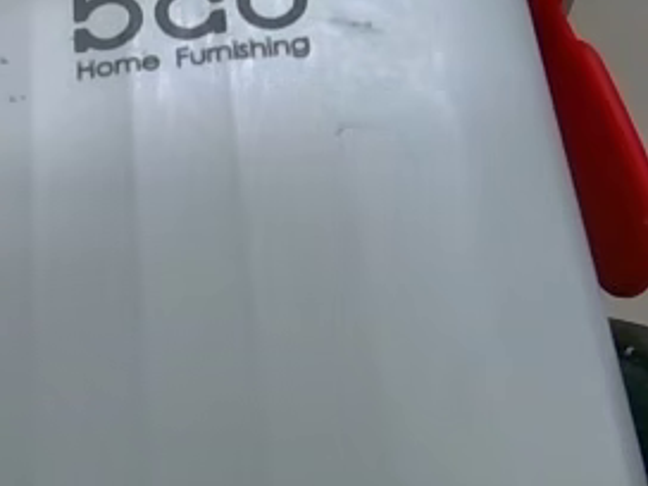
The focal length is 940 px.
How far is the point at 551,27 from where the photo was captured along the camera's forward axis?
3.60 inches

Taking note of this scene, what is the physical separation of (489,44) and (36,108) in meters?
0.036

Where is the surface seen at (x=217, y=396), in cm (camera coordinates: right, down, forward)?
(-0.7, 1.0, 6.2)

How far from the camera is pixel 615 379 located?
70mm

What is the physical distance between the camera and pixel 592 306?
0.072 metres

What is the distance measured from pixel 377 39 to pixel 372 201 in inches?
0.55

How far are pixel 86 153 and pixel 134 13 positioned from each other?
0.043ft

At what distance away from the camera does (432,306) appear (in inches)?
2.60

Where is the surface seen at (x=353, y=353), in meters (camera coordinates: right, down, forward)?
(0.002, 0.007, 0.064)

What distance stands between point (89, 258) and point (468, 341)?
27 mm

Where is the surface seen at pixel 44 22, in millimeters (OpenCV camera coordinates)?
(-23, -18, 74)

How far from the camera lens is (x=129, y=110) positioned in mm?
70

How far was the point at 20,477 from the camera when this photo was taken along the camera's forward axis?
60 millimetres

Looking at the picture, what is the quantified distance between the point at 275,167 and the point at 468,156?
0.014 meters

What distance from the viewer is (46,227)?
6.6 centimetres

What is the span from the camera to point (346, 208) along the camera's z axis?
68mm

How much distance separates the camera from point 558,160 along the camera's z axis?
0.253 ft
